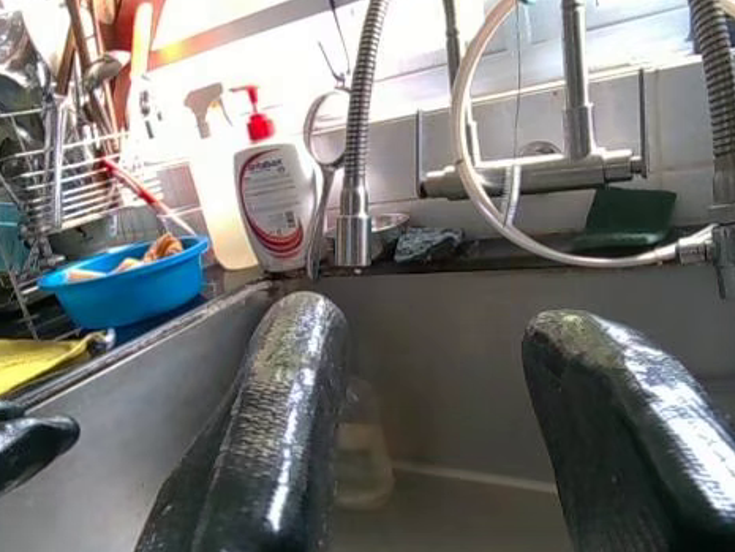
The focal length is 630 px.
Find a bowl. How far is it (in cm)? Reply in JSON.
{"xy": [149, 290], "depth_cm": 57.7}
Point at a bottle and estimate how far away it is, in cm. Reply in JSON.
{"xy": [275, 171], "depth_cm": 63.6}
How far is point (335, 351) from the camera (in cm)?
8.6
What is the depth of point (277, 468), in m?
0.060
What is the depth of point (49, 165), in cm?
66.9
